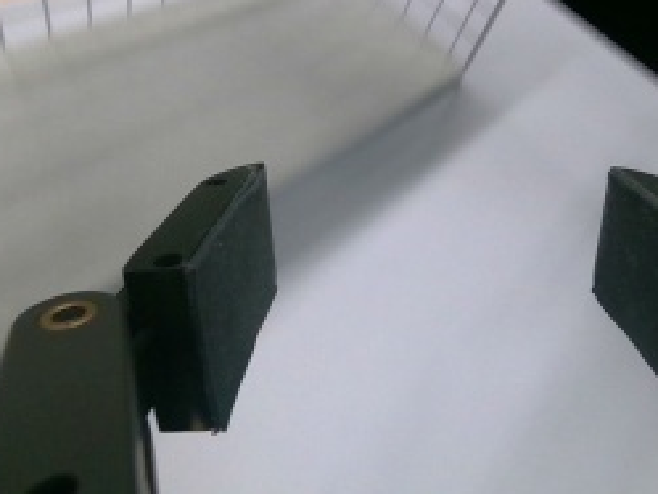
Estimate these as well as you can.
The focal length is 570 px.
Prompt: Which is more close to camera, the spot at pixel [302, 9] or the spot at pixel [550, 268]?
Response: The spot at pixel [550, 268]

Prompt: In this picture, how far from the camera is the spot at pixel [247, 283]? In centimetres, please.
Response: 9.7 cm

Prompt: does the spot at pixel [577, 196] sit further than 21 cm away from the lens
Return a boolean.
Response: True

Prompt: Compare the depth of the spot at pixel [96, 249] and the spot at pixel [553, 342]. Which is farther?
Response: The spot at pixel [553, 342]

